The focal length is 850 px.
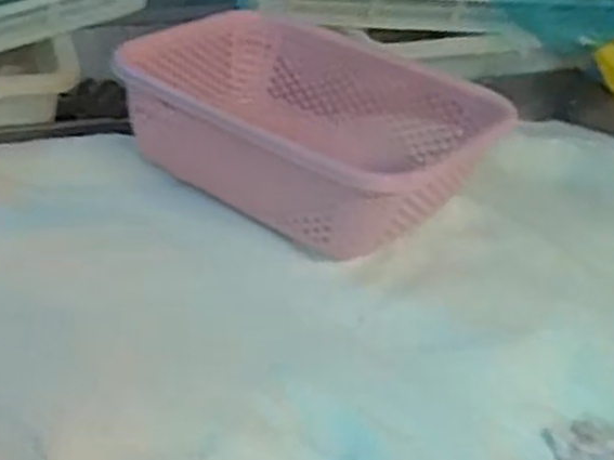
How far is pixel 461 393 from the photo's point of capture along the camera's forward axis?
2.065ft

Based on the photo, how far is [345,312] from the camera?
2.109 ft

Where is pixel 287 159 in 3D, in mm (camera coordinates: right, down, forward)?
(-17, -50, 626)

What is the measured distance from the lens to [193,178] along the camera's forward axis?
68.8 cm

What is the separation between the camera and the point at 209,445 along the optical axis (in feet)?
1.800

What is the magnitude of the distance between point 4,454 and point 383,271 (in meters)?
0.312

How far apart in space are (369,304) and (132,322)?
177 mm

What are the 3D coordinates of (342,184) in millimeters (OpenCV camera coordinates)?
(21, -32, 618)

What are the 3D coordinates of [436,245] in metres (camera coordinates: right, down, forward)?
(0.095, 0.012, 0.700)

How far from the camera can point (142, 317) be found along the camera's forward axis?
1.956 ft

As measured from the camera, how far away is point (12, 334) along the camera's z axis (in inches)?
22.41

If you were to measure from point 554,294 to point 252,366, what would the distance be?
25.6 cm

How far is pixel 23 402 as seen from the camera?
550mm

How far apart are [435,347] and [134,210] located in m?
0.247

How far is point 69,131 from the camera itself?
722 mm

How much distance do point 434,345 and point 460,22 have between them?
1.002ft

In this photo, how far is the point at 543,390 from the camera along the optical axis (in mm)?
657

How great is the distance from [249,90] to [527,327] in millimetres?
293
